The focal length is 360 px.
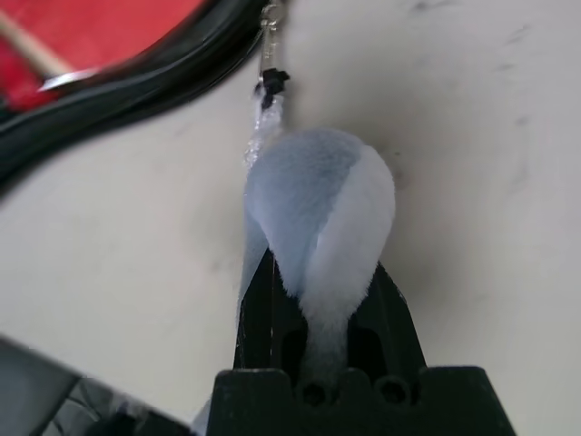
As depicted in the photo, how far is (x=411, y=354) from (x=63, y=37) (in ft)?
0.503

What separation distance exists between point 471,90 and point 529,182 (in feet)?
0.168

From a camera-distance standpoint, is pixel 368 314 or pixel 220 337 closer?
pixel 368 314

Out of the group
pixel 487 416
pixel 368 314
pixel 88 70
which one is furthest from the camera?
pixel 88 70

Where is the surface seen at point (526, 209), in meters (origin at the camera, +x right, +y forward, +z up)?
(0.113, 0.165, 0.004)

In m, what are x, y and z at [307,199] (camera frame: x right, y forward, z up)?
(0.006, 0.094, 0.005)

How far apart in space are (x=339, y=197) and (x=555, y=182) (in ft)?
0.439

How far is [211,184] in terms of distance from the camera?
14.9 cm

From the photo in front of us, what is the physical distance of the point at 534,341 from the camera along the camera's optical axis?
0.585 feet

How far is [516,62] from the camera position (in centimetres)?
15.2

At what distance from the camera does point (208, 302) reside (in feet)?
0.516

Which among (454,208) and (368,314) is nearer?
(368,314)

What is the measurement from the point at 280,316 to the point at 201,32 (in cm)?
10.9

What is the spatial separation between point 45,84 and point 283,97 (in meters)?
0.089

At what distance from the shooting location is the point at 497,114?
0.156 metres

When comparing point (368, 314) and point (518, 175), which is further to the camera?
point (518, 175)

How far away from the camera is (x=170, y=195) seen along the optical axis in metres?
0.148

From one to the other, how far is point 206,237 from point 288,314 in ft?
0.254

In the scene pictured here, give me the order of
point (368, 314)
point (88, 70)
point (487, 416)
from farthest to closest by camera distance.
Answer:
1. point (88, 70)
2. point (368, 314)
3. point (487, 416)

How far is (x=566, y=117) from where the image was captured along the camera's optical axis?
0.159 metres

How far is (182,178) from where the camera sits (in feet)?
0.484

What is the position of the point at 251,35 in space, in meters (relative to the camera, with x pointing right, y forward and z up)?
(-0.014, 0.140, 0.072)

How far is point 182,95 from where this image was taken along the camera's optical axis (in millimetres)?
140
